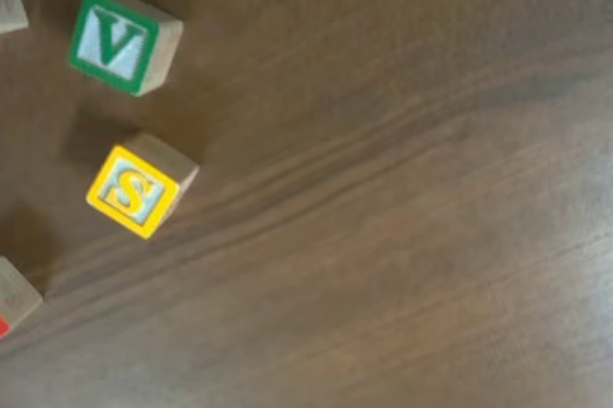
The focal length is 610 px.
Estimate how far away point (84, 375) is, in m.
0.326
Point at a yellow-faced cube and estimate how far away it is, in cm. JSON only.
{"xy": [148, 174], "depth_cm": 24.9}
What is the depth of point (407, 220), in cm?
28.7
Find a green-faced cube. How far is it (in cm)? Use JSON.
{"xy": [127, 34], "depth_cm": 22.8}
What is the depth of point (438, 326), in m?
0.309
